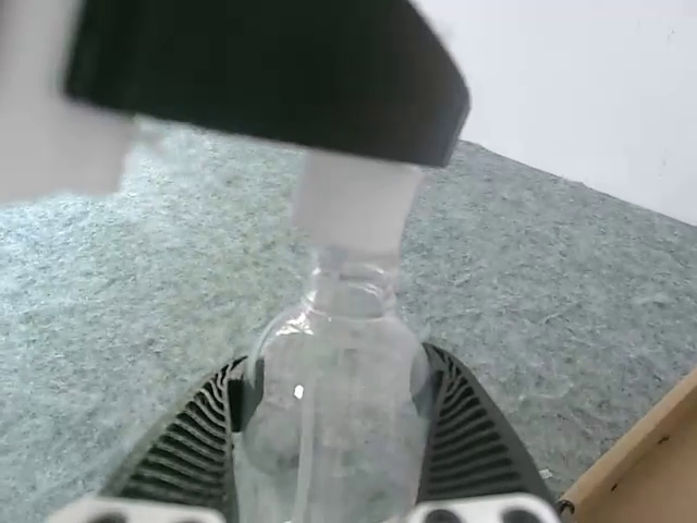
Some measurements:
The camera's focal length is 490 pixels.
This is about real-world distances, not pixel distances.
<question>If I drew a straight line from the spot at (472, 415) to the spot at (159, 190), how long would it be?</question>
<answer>Around 33.8 cm</answer>
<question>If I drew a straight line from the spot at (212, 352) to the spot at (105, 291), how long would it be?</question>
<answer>Around 8.6 cm</answer>
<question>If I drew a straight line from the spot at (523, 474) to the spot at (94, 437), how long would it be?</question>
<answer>Around 21.9 cm</answer>
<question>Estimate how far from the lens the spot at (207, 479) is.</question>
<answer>Around 8.5 cm</answer>
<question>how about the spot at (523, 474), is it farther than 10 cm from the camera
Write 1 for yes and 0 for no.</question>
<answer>0</answer>
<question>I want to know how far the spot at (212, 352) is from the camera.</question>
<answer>Around 26.7 cm</answer>
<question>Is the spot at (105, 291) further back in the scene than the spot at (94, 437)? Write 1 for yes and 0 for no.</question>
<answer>1</answer>
